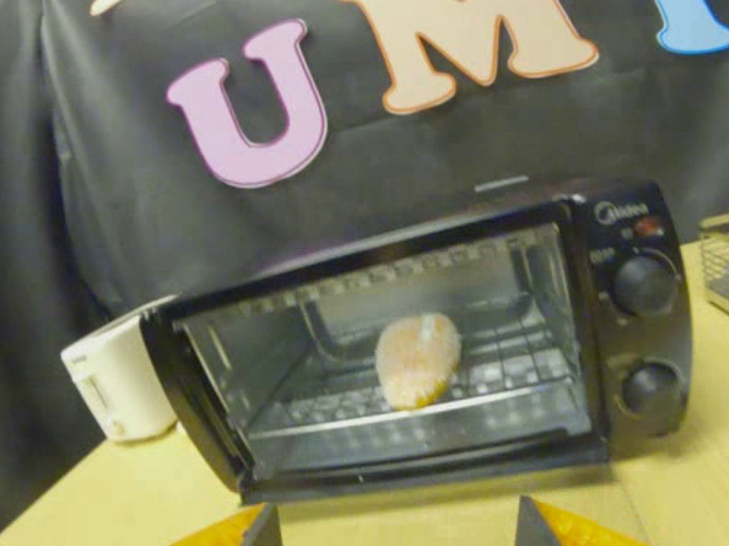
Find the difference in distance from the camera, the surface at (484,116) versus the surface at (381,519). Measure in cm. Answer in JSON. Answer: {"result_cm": 39.8}
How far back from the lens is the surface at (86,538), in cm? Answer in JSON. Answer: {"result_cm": 32.4}
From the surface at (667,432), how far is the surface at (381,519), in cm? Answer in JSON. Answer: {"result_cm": 20.5}
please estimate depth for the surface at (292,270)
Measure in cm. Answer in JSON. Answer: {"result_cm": 26.7}
